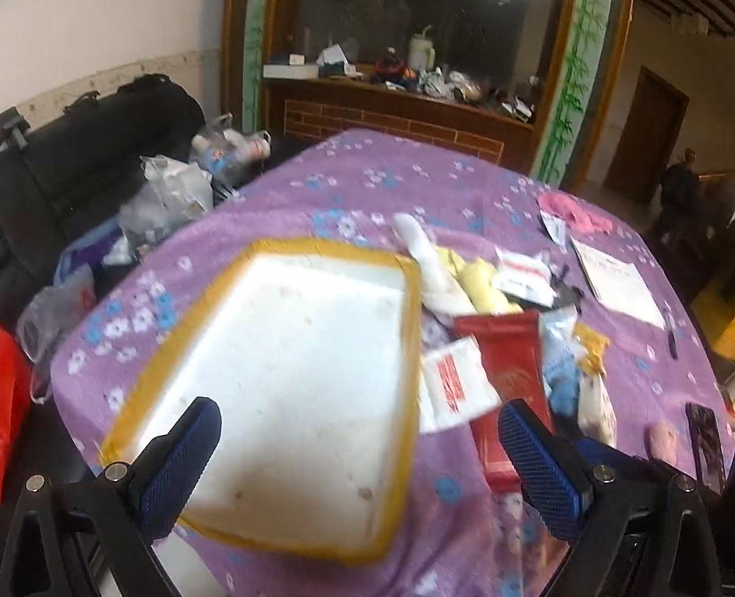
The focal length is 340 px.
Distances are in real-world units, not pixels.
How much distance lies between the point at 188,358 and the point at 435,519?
0.233 meters

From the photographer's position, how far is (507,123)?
1203 mm

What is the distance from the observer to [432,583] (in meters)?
0.156

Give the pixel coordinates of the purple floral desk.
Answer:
[366,180]

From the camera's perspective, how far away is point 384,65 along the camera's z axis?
4.283 feet

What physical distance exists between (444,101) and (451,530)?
4.842 feet

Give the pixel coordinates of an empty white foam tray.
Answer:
(299, 379)

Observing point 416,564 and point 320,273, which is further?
point 320,273

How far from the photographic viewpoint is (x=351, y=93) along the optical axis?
4.282ft

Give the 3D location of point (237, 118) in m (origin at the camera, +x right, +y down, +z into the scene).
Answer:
(-0.699, -0.979, 1.555)

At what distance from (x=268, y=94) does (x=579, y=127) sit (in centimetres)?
146.7

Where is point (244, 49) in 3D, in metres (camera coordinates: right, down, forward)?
(-0.631, -1.299, 1.322)

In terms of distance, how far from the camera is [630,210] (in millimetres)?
3435

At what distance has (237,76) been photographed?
1394 mm

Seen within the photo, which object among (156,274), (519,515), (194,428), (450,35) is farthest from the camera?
(450,35)

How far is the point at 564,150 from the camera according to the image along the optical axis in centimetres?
125.5

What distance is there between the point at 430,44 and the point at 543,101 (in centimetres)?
55.5

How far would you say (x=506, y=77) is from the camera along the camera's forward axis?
1186 mm

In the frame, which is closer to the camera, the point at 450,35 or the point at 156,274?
the point at 156,274
